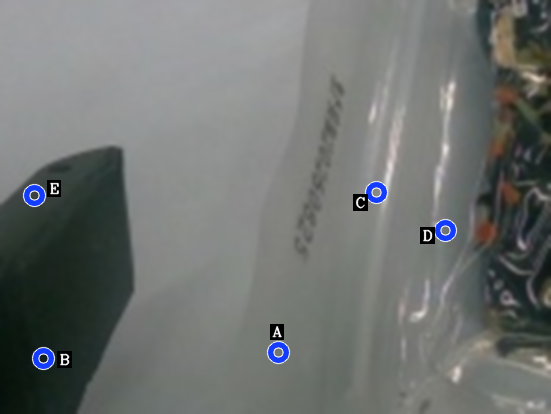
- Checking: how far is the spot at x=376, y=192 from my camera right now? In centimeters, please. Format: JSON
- {"result_cm": 14.5}
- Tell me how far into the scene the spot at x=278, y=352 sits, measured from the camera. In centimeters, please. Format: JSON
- {"result_cm": 12.1}
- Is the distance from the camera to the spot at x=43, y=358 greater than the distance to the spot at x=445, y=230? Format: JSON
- {"result": false}
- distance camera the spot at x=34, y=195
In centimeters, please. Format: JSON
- {"result_cm": 8.8}
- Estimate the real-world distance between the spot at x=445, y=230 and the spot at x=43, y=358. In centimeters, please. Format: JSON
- {"result_cm": 9.6}
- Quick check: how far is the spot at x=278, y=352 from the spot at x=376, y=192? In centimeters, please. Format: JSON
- {"result_cm": 4.5}
